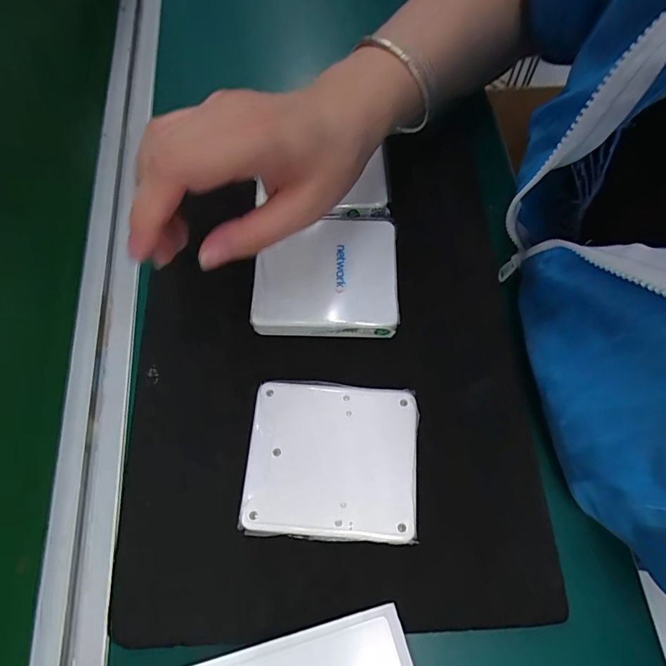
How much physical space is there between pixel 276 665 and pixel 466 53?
0.376 metres

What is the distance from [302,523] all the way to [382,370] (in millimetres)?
115

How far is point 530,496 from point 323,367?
0.150 m

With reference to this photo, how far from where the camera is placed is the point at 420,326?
1.052 feet

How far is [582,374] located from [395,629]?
0.165 meters

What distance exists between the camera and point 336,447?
0.830 ft

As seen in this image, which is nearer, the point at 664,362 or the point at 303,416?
the point at 664,362

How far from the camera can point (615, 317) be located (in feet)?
0.692

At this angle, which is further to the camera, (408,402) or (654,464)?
(408,402)

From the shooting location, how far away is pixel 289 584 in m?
0.247

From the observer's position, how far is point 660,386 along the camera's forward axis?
7.69 inches

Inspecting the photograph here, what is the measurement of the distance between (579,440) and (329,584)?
157 mm

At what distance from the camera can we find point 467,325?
318mm

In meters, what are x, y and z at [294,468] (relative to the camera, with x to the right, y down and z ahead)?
(-0.022, 0.076, 0.249)

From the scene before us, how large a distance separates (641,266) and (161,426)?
0.899 feet

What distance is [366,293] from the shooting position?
0.959 ft

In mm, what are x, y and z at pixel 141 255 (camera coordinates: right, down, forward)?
(-86, -35, 199)

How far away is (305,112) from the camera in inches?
8.45

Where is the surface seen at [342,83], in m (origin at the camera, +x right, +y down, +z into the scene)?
(0.005, -0.132, 0.233)

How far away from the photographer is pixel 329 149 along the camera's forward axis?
22.1cm

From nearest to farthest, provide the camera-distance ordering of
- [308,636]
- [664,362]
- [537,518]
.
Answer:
1. [664,362]
2. [308,636]
3. [537,518]

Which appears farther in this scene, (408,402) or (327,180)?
(408,402)

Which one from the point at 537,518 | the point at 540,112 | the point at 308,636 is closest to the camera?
the point at 308,636
